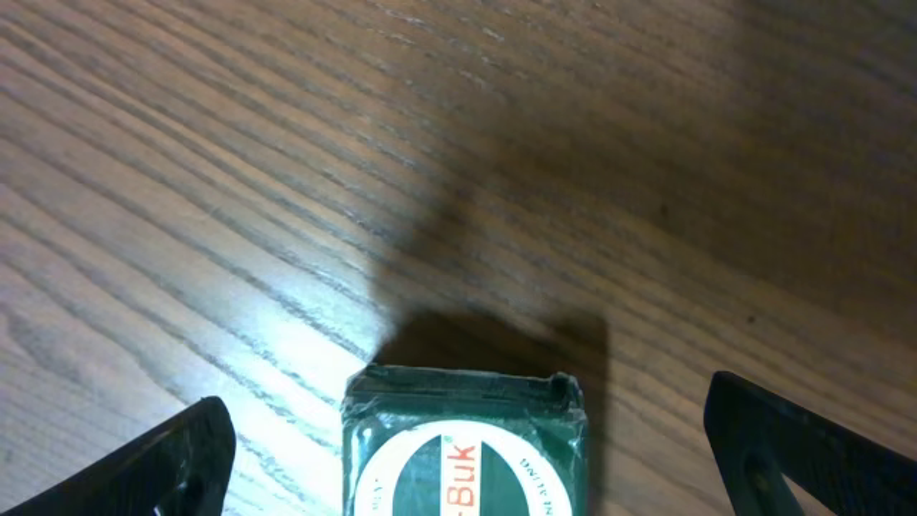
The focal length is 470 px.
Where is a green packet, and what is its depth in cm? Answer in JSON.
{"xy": [466, 437], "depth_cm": 11.4}
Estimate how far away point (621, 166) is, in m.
0.13
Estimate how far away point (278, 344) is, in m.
0.14
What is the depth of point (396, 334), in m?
0.14
